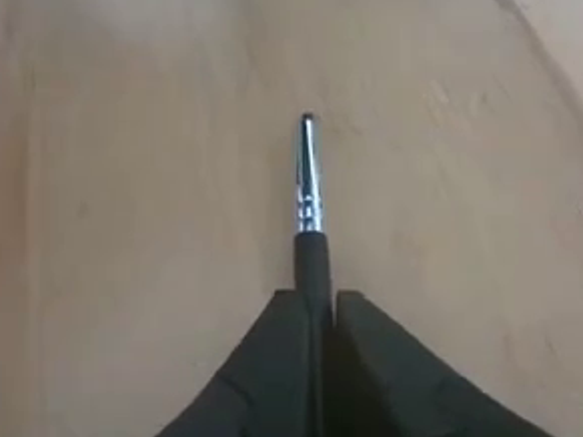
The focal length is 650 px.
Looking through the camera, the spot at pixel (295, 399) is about 7cm away.
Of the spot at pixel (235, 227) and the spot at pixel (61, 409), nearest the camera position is the spot at pixel (61, 409).
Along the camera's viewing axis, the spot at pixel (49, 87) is 16cm out.
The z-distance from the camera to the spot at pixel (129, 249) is 13cm.
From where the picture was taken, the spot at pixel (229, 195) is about 14cm away.
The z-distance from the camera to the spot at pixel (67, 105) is 16cm.
